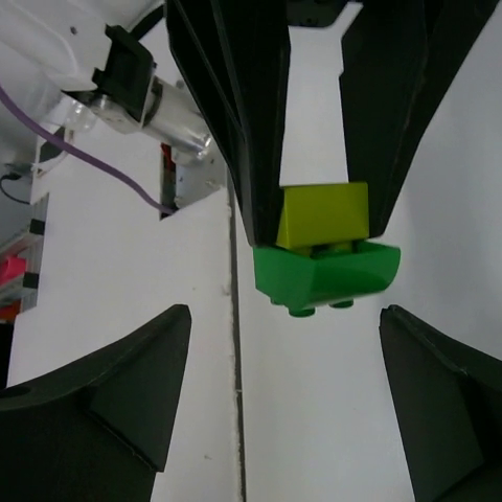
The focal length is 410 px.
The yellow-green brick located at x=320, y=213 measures 1.9 cm across.
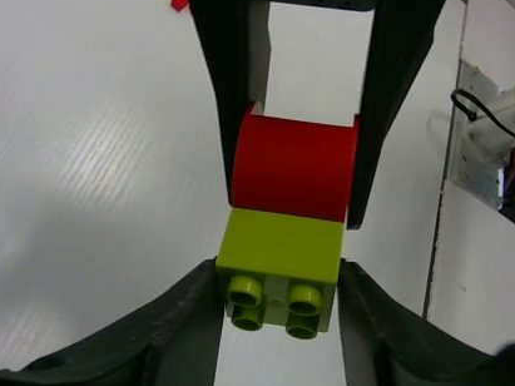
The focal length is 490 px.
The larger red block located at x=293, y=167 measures 3.2 cm across.
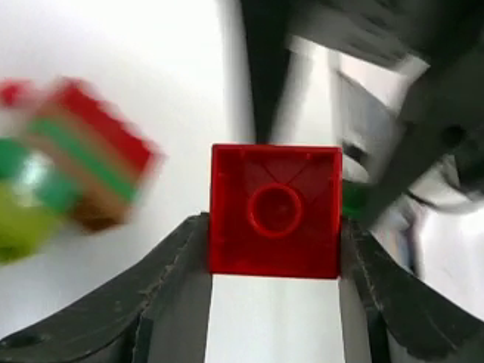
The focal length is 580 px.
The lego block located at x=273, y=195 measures 3.2 cm across.
